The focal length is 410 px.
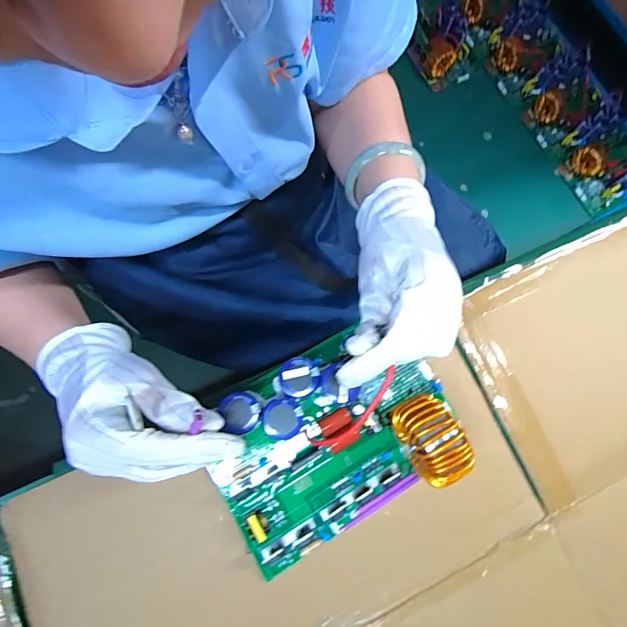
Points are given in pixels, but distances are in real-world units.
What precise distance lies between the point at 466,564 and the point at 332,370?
0.642 feet

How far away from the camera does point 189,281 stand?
443mm

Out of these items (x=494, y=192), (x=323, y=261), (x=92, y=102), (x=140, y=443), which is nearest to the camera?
(x=92, y=102)

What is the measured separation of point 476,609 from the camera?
32.2cm

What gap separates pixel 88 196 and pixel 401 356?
0.774 ft

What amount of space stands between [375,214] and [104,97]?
0.184m

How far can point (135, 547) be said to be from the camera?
0.312 metres

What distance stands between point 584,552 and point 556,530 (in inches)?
1.15

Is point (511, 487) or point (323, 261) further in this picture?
point (323, 261)

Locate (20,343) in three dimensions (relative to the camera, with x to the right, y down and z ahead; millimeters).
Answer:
(-219, 22, 304)

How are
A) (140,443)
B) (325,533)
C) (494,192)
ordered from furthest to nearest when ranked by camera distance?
(494,192)
(325,533)
(140,443)

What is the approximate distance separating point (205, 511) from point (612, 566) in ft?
1.110

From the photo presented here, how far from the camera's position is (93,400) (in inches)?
9.68

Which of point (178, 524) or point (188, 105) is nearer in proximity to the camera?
point (188, 105)

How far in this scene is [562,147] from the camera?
0.878m

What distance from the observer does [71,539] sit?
12.04 inches

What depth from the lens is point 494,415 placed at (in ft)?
1.176

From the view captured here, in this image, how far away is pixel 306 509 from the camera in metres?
0.321

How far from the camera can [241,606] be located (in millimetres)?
309

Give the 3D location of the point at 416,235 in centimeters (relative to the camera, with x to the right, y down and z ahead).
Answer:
(6.9, -5.2, 27.3)

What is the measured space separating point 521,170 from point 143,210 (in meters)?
0.835

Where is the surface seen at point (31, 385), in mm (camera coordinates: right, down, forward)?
(-678, 174, 976)

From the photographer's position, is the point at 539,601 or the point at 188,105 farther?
the point at 539,601
